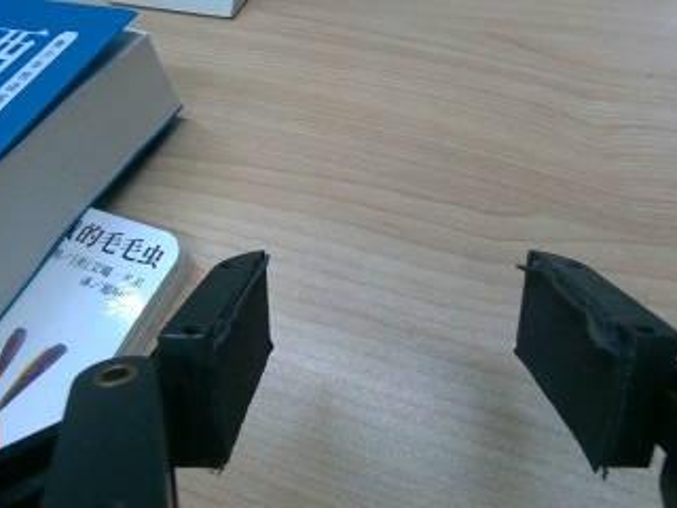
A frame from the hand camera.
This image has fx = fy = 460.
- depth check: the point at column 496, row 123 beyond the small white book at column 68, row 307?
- yes
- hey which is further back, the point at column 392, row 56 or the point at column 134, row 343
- The point at column 392, row 56 is more distant.
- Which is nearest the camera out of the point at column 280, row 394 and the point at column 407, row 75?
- Looks like the point at column 280, row 394.
